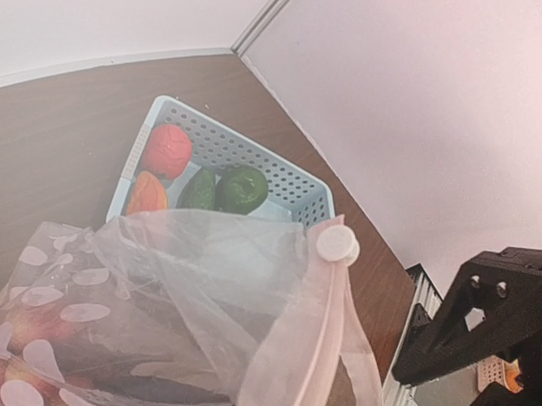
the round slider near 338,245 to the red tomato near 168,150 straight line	32.7 centimeters
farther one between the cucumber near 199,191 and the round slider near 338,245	the cucumber
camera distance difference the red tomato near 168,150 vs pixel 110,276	21.4 centimeters
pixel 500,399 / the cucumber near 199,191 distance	36.9 centimeters
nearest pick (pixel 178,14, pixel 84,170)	pixel 84,170
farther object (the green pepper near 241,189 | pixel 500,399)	the green pepper near 241,189
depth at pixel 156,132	38.4 centimeters
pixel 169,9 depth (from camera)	49.7 centimeters
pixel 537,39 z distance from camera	45.0 centimeters
